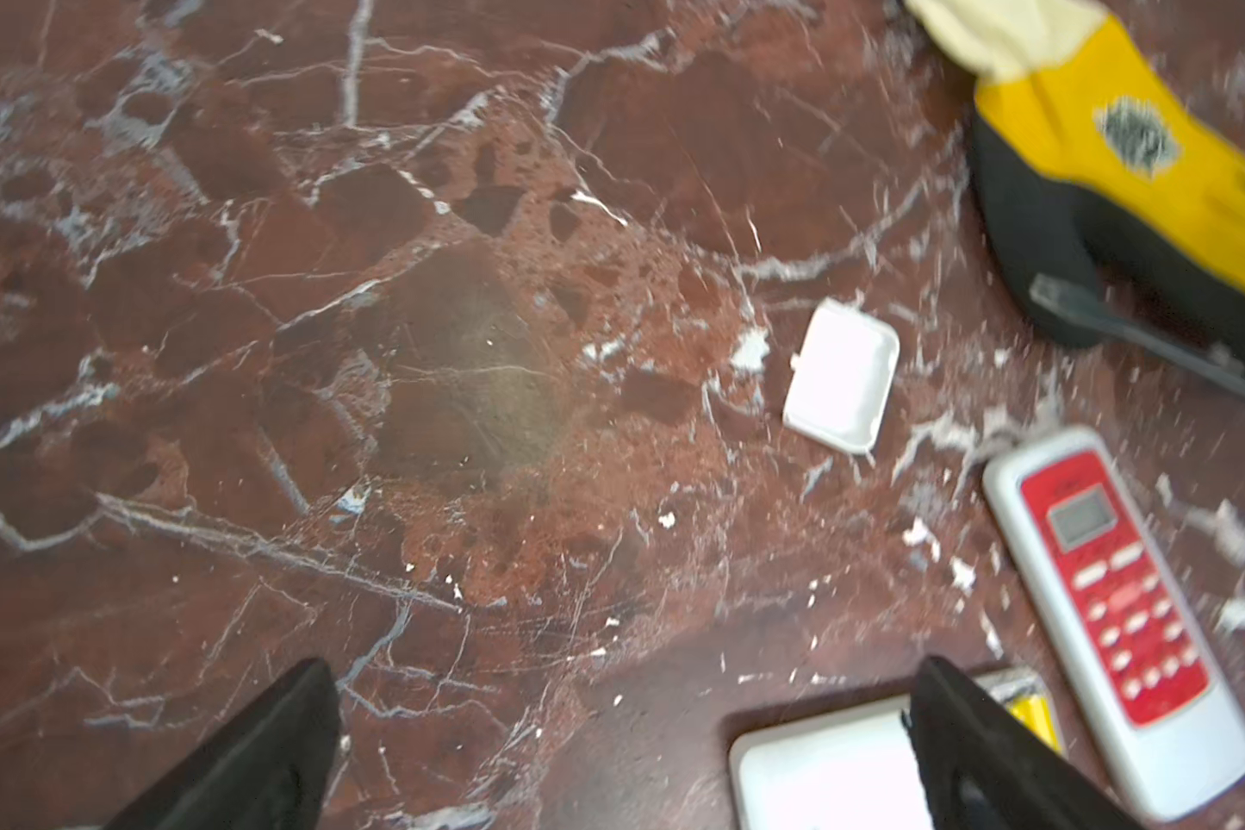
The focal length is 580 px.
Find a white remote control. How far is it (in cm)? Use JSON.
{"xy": [1164, 717], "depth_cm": 22.3}
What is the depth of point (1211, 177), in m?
0.271
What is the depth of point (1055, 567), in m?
0.232
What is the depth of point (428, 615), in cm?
21.9
